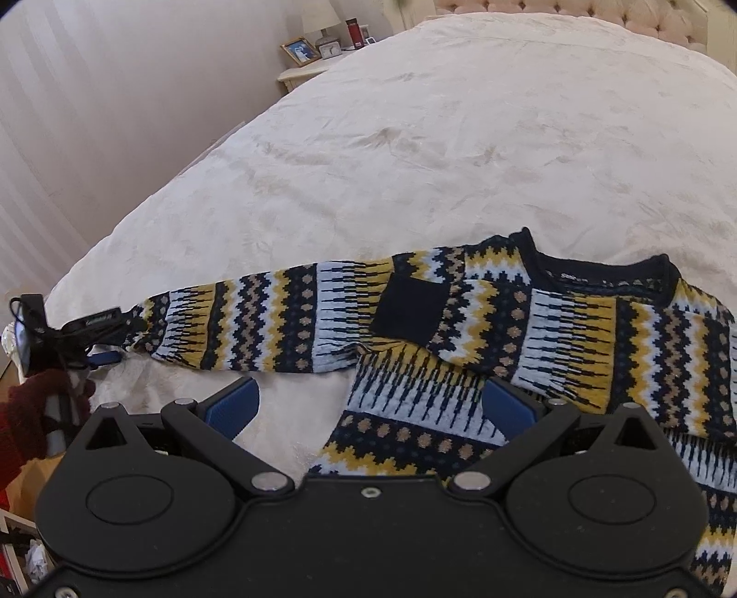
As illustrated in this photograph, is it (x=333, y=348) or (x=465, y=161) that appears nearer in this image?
(x=333, y=348)

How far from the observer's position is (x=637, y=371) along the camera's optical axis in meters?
0.222

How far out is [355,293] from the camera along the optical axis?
0.345 meters

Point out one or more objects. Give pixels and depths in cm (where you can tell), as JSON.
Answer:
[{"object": "cream quilted bed", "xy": [460, 137], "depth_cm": 48.7}, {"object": "tufted headboard", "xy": [575, 9]}, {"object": "dark red knitted glove", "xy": [32, 414]}]

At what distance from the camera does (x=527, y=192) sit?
38.3 cm

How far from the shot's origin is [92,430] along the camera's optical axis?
63 millimetres

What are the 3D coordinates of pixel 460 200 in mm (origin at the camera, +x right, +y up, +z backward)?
(107, 131, -401)

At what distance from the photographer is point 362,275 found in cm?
35.6

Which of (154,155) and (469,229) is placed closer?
(469,229)

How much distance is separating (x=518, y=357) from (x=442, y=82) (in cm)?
65.9

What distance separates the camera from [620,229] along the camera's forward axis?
0.313 meters

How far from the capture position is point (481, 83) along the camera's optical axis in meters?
0.605

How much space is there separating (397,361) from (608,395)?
0.612ft

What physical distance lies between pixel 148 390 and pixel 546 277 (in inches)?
18.26

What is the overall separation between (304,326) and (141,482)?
28.4 centimetres

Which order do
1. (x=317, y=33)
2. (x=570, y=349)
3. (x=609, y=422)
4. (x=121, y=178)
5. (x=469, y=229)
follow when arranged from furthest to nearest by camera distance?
(x=317, y=33)
(x=121, y=178)
(x=469, y=229)
(x=570, y=349)
(x=609, y=422)

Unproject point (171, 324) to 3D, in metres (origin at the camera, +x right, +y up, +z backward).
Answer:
(-0.253, -0.024, -0.372)

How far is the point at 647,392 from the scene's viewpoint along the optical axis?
0.209 m
